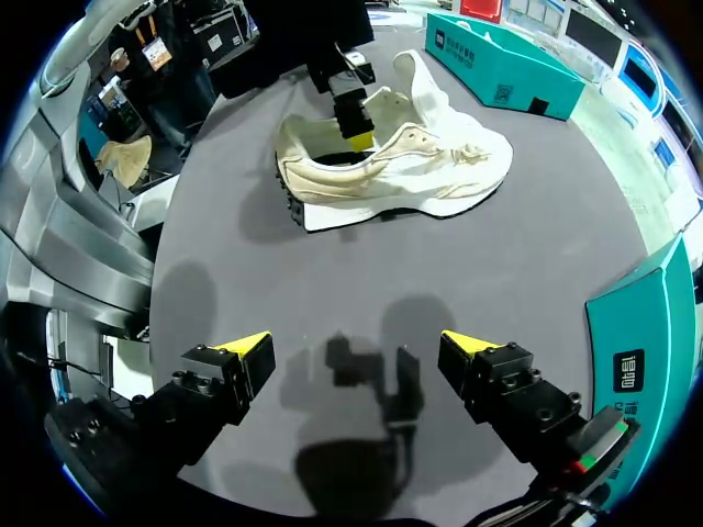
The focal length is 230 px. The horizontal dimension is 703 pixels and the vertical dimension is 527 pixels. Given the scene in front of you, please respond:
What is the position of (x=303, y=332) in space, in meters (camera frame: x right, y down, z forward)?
(-0.053, 0.081, 0.222)

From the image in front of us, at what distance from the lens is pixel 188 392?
0.158 feet

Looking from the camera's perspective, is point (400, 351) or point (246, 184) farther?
point (246, 184)

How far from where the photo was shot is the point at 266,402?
19.3 cm

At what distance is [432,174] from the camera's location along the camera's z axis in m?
0.214

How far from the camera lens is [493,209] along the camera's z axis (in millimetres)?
258

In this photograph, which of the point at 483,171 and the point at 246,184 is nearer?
the point at 483,171

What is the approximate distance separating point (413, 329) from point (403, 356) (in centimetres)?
2.8

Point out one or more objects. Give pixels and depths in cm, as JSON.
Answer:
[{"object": "shoe", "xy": [395, 176], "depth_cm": 20.0}]

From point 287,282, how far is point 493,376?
8.63 inches

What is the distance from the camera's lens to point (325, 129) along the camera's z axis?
22.4cm

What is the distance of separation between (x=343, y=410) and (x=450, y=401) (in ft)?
0.349

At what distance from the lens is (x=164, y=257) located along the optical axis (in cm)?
27.2

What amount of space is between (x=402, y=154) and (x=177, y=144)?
1.273 m

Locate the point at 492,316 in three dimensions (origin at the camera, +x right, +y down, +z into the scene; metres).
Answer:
(0.144, 0.068, 0.210)

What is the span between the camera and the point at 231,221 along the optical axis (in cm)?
28.3

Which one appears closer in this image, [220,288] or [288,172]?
[288,172]

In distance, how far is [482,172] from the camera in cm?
22.7
